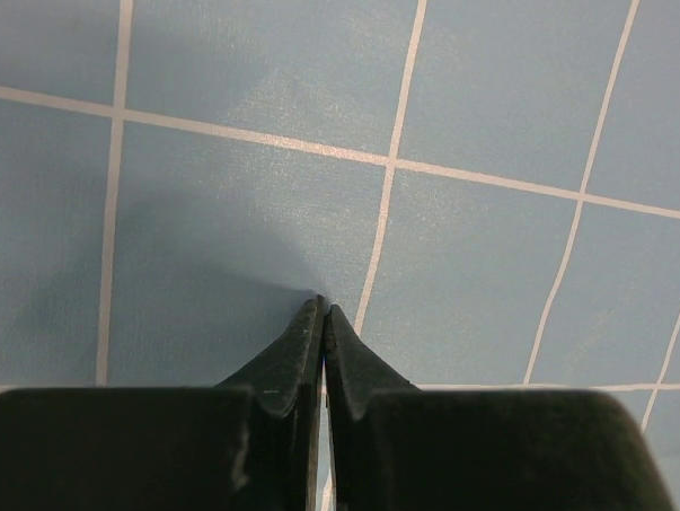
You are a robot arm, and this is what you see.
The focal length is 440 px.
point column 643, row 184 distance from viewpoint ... 20 centimeters
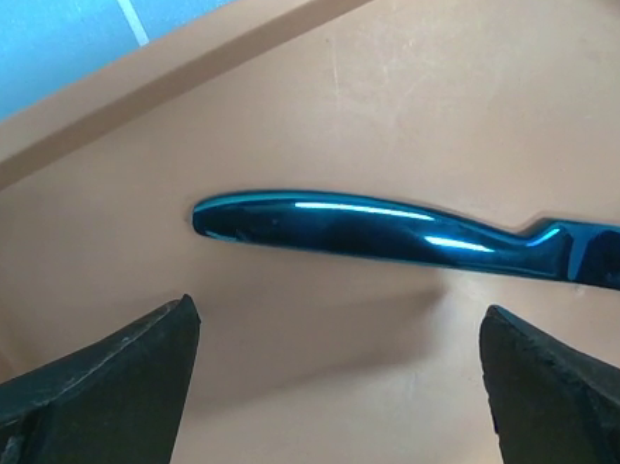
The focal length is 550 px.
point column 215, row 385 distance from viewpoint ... 16 centimeters
